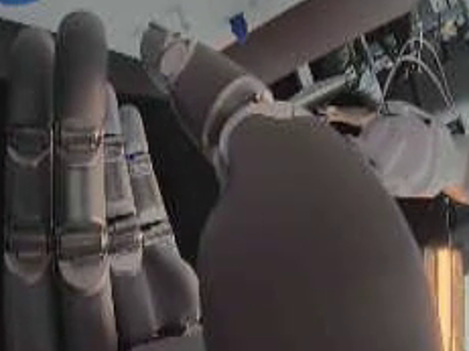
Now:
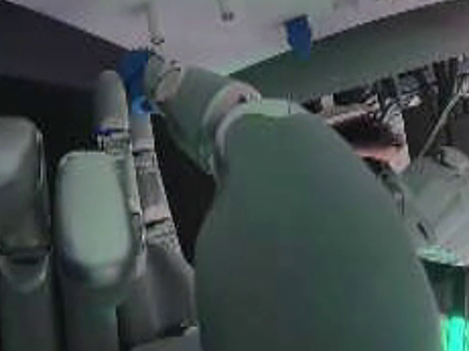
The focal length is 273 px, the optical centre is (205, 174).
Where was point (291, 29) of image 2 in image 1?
[234, 24]
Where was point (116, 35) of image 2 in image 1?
[121, 49]
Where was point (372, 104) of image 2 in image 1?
[350, 74]
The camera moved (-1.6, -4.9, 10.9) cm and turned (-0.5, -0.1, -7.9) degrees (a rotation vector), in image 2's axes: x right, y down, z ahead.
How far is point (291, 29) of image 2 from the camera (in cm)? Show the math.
Same point in image 1: (234, 24)
Lens distortion: too large to triangulate
Estimated depth: about 20.3 cm
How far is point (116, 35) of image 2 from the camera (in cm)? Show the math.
Same point in image 1: (121, 49)
Lens distortion: too large to triangulate
Estimated depth: about 16.4 cm
